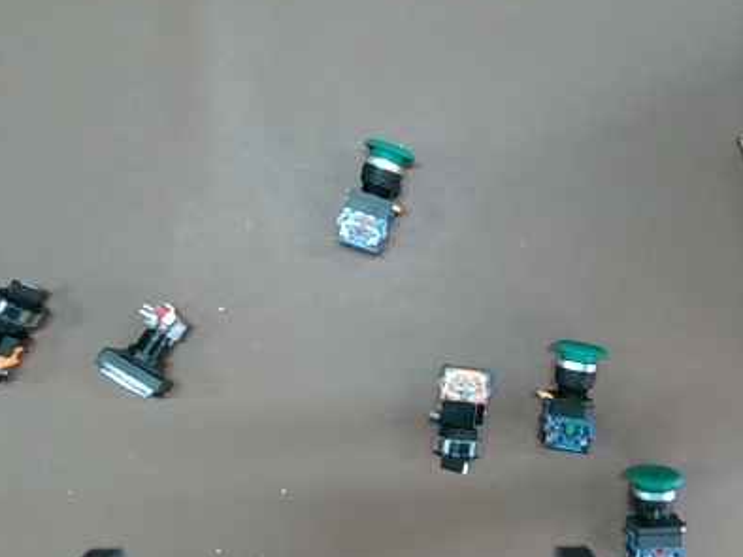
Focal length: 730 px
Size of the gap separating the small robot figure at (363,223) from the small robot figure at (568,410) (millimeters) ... 145 mm
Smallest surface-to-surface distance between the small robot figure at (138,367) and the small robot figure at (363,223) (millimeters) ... 127 mm
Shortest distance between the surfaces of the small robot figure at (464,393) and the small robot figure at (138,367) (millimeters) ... 186 mm
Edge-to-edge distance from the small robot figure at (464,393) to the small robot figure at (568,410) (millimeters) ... 36 mm
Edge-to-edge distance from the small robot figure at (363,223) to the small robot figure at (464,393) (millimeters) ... 95 mm
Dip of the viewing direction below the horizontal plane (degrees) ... 88°
